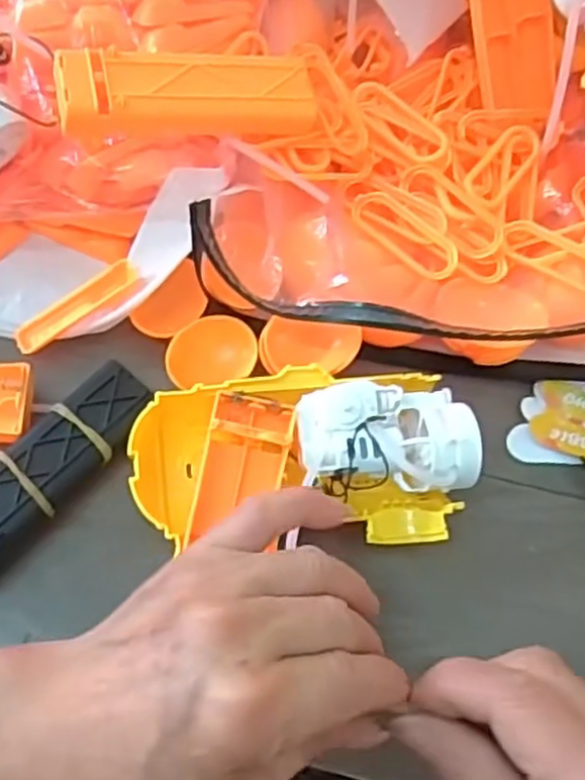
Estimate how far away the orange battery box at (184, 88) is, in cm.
31.0
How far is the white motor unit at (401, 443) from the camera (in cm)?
30.2
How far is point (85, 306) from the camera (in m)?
0.331
